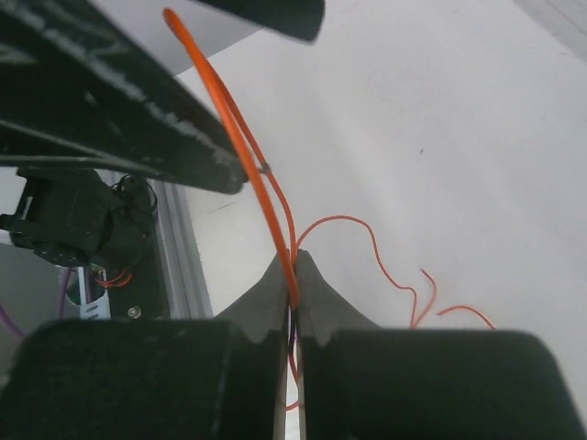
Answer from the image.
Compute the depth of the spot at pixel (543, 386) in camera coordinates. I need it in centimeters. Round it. It's 3 cm away.
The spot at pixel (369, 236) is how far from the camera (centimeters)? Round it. Maybe 36 cm.
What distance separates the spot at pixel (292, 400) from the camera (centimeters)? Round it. Somewhere near 32 cm.
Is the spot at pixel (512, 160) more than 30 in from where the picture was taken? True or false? False.
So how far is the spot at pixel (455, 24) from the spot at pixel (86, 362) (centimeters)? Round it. Roughly 51 cm.
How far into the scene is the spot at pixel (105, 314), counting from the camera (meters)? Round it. Around 0.41 m.
